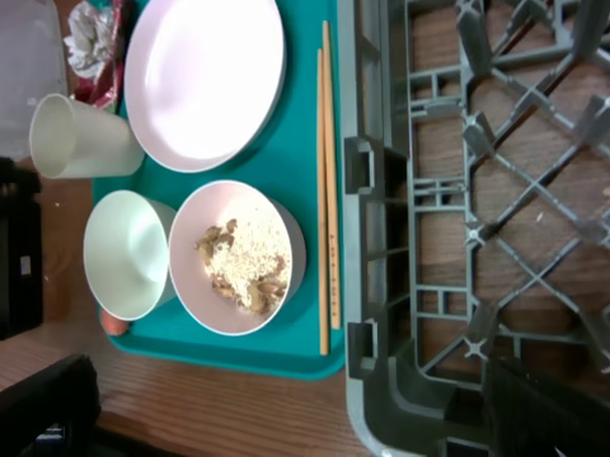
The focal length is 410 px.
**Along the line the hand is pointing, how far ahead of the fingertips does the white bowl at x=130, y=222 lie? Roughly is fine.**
About 0.31 m

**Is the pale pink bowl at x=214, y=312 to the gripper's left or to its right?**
Left

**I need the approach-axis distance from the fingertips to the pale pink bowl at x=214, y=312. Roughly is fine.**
About 0.21 m

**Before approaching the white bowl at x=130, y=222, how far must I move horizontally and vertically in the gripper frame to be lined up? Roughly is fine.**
Left 0.16 m, down 0.10 m

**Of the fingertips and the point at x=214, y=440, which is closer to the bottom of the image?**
The point at x=214, y=440

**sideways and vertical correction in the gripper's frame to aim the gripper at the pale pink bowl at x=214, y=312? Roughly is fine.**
Left 0.07 m, down 0.14 m

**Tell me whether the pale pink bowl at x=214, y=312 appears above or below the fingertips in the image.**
Above

